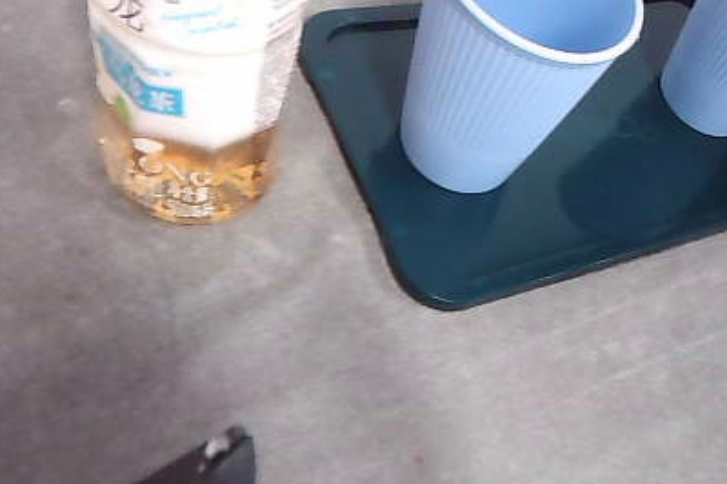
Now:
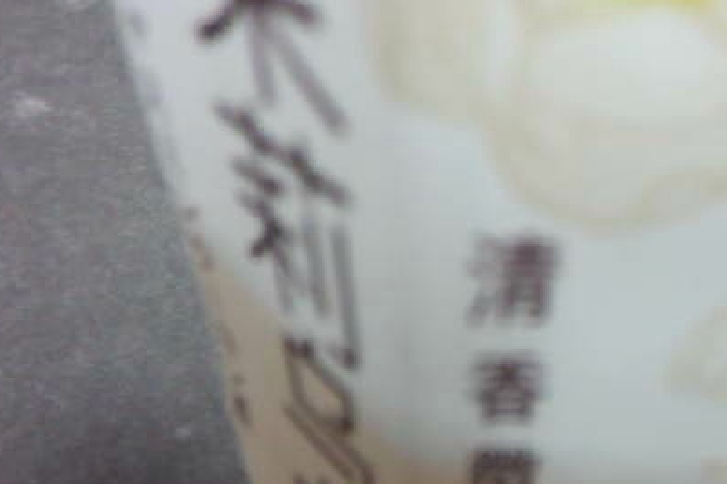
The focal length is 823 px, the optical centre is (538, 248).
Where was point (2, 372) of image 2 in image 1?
out of view
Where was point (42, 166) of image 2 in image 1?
out of view
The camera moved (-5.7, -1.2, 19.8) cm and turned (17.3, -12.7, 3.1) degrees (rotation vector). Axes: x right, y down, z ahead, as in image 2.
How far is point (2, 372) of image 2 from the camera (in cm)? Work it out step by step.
Same point in image 1: out of view, so can't triangulate
Depth by eye: about 19.2 cm
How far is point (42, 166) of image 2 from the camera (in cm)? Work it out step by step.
Same point in image 1: out of view, so can't triangulate
Depth by eye: about 24.2 cm
